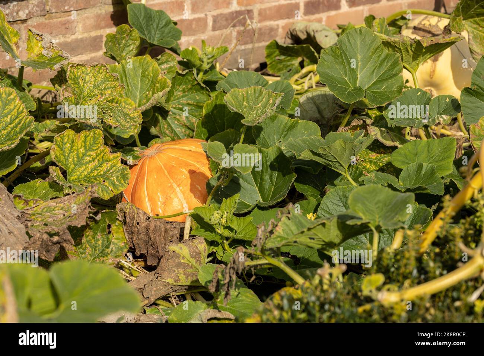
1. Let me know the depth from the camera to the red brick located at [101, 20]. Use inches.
114.8
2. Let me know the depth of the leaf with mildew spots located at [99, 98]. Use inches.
91.6
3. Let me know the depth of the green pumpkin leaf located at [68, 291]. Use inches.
58.2
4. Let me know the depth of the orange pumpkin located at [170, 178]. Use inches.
95.7
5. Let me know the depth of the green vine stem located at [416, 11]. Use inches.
126.7
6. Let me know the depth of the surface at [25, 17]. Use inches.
107.1
